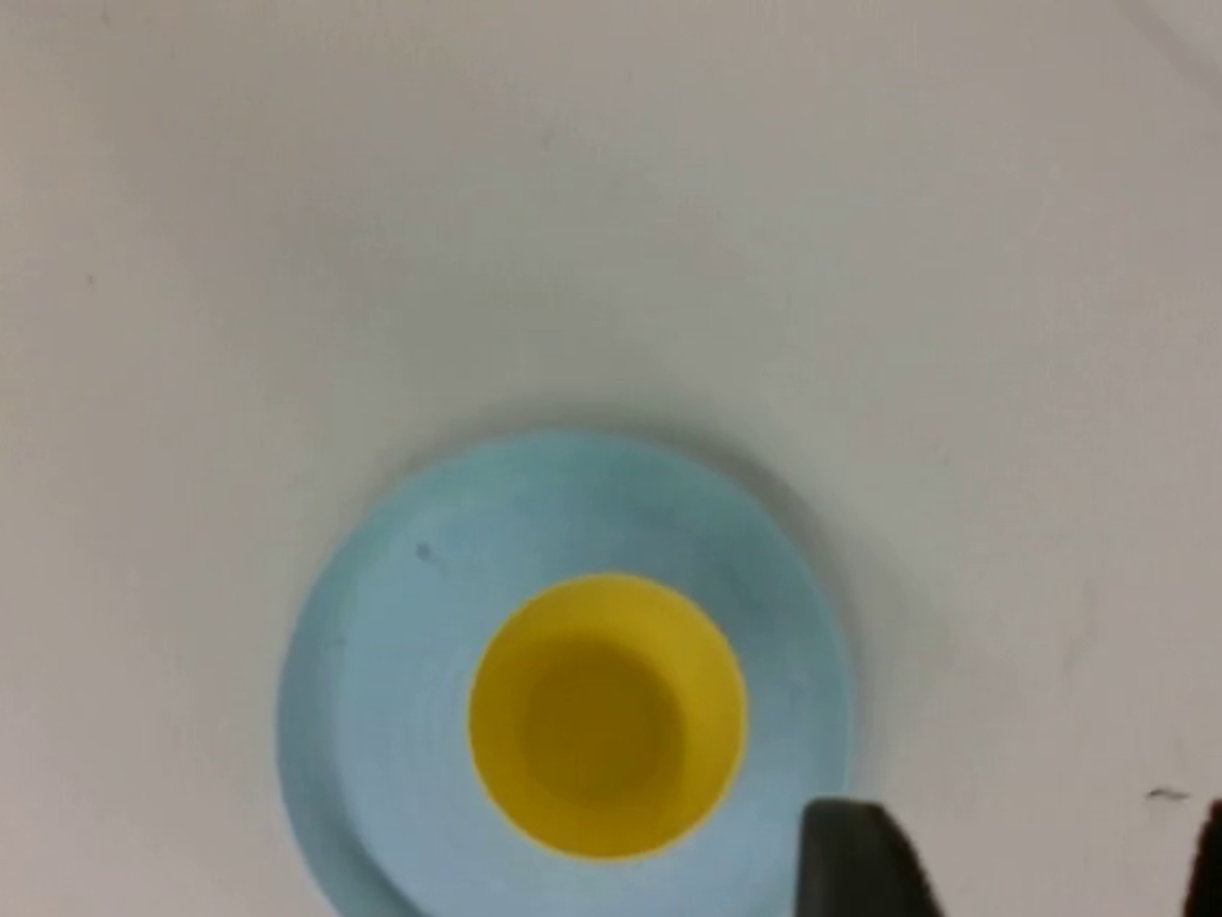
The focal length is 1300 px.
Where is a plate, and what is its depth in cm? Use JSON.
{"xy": [371, 735], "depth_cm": 43.0}
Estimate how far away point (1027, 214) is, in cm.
45.2
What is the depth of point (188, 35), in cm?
46.6
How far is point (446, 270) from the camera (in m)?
0.453
